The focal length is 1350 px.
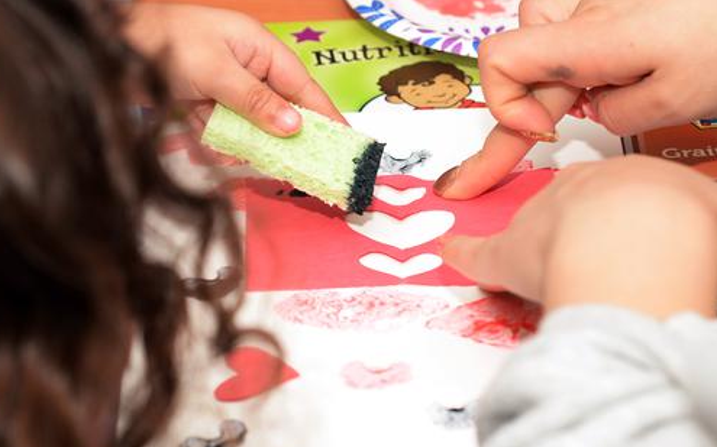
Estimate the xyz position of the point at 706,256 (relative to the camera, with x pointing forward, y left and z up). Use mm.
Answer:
(566, -144, -14)

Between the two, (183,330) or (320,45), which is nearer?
(183,330)

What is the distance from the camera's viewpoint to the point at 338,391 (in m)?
0.62

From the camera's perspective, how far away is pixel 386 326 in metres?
0.66

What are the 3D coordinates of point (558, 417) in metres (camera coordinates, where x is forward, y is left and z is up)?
(0.49, -0.07, -0.07)

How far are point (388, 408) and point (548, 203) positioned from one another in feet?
0.39

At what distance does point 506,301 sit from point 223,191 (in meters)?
0.15

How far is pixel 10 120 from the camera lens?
0.42 metres

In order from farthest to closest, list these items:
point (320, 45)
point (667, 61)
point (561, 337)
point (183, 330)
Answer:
point (320, 45)
point (667, 61)
point (183, 330)
point (561, 337)

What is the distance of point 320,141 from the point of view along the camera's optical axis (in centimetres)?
73

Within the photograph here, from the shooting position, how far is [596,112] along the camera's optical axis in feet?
2.52

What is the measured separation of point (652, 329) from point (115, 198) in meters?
0.21

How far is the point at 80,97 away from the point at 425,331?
9.9 inches

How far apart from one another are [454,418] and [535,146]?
0.23 m

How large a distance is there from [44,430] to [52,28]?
0.14 metres

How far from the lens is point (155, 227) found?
659mm

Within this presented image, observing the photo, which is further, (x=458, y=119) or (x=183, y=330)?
(x=458, y=119)

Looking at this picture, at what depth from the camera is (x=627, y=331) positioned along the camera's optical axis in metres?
0.51

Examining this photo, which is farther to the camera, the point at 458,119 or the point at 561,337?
the point at 458,119

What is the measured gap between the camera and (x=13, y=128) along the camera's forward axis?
42 centimetres

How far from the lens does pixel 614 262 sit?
56 cm

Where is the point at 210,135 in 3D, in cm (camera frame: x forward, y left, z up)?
(75, 8, 5)

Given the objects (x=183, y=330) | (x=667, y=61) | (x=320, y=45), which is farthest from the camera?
(x=320, y=45)
